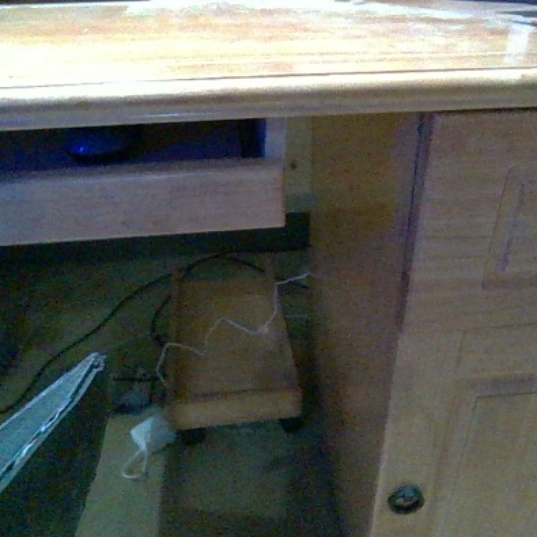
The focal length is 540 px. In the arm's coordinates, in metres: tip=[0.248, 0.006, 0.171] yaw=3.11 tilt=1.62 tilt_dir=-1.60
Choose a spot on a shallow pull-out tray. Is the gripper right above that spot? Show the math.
Shallow pull-out tray: pixel (64, 199)
Spot straight below the gripper: (324, 422)
Offset right in the picture ≈ -0.157 m
Offset up in the picture ≈ 0.261 m
Picture right, in the arm's axes = (cos(yaw), sin(yaw)) = (cos(3.11), sin(3.11)) = (-1.000, 0.032)
Picture up, in the arm's axes = (-sin(yaw), cos(yaw)) = (-0.032, -1.000)
Move = offset right × picture right + offset up × picture up = -0.157 × (-1.000, 0.032) + 0.261 × (-0.032, -1.000) = (0.149, -0.266) m
Target = tip + move = (0.248, 0.006) + (0.149, -0.266) = (0.397, -0.260) m
Distance to move = √(0.149² + (-0.266)²) = 0.305 m
Lined up (within 0.02 m)? 0.305 ≥ 0.02, so no
